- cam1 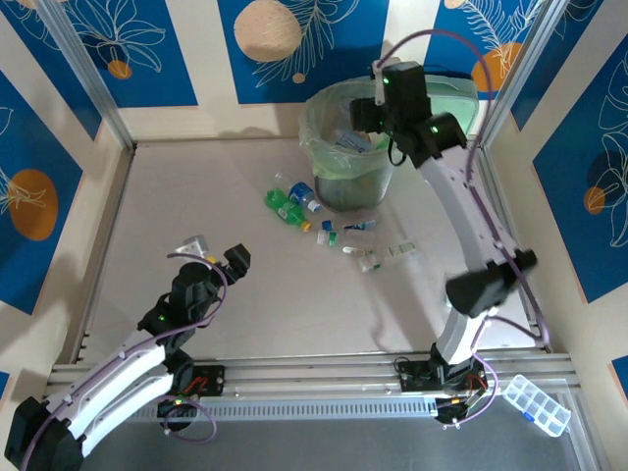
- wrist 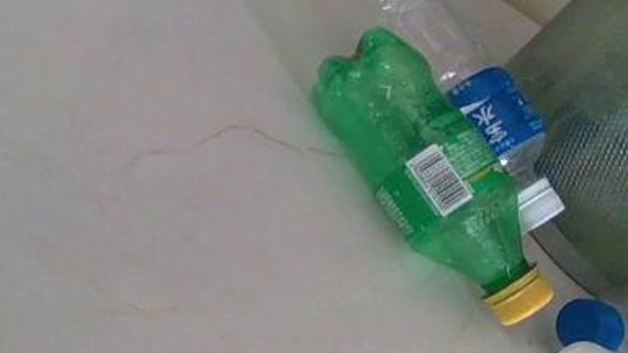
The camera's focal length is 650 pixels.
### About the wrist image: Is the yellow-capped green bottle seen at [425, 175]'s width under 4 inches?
yep

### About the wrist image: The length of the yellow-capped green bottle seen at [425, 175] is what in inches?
I'd put the yellow-capped green bottle seen at [425, 175] at 6.0 inches.

